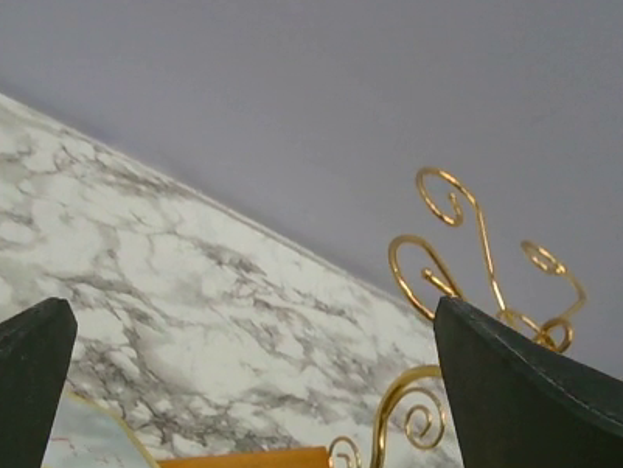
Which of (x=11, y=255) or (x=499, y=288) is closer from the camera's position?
(x=11, y=255)

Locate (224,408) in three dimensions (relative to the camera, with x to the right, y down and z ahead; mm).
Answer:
(-87, 172, 599)

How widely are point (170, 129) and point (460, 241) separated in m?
0.416

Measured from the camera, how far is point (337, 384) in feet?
2.347

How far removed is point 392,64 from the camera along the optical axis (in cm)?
67.7

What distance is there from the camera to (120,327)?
1.919ft

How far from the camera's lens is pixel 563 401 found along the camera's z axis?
86 millimetres

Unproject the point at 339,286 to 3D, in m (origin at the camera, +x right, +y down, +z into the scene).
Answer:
(0.037, 0.073, 0.843)

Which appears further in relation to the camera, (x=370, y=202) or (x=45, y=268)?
(x=370, y=202)

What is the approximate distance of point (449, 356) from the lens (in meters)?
0.141

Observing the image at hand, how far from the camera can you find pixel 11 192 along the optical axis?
61.2 cm

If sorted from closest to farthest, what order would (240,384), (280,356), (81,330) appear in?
1. (81,330)
2. (240,384)
3. (280,356)

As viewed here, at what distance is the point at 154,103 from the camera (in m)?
0.715

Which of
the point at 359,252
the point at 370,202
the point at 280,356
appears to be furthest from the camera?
the point at 359,252

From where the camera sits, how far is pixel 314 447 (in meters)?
0.608

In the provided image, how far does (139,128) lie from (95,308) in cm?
25.5

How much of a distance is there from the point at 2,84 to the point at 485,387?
0.735 meters

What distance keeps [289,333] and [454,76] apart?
34.8cm

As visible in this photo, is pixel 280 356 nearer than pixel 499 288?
Yes

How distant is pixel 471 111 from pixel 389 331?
316 mm

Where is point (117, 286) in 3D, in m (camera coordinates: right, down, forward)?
(-0.200, 0.054, 0.616)

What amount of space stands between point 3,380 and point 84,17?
62.8 cm

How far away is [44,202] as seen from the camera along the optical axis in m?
0.628
